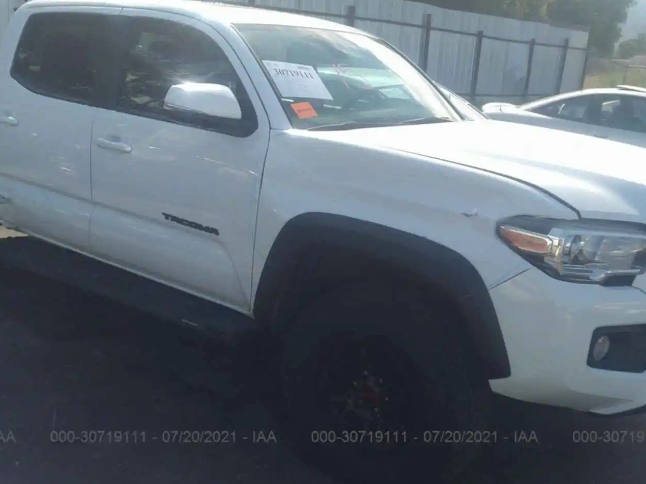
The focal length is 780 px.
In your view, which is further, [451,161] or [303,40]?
[303,40]

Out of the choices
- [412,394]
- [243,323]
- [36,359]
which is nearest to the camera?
[412,394]

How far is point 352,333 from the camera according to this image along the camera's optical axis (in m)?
3.15

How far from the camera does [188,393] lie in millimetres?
4197

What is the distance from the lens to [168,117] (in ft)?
12.7

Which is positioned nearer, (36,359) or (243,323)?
(243,323)

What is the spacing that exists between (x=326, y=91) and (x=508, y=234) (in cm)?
136

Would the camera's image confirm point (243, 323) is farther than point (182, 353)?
No

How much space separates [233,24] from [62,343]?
2198 mm

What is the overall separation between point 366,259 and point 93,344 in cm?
228

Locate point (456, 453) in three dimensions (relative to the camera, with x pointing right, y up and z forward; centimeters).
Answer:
(51, -81, 301)

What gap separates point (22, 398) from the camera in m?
3.99

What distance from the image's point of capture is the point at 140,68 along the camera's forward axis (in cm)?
415

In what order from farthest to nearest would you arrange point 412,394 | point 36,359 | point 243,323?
point 36,359
point 243,323
point 412,394

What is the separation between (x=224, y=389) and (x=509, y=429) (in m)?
1.51

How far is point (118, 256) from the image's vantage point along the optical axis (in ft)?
13.8

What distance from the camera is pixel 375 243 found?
3.07 metres

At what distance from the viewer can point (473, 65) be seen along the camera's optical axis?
20.0m

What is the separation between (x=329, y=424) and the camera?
3.37m

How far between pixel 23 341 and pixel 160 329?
83cm

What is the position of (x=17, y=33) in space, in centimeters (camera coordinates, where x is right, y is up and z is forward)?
(-193, 132, 489)

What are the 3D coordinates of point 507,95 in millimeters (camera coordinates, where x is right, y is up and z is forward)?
(5157, 4114, 22125)

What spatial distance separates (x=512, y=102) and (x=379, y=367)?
20210 mm
